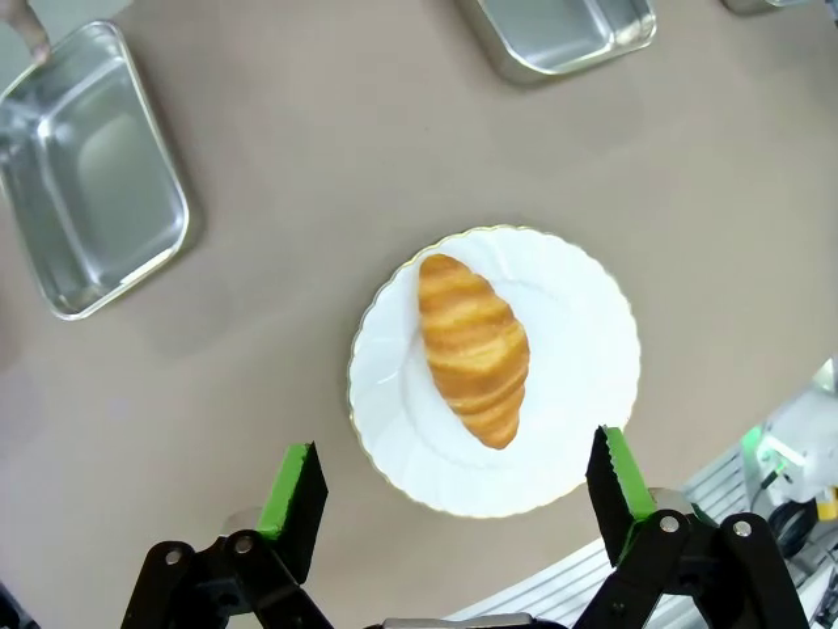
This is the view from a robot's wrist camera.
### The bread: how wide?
roughly 0.067 meters

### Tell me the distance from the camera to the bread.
roughly 0.294 meters

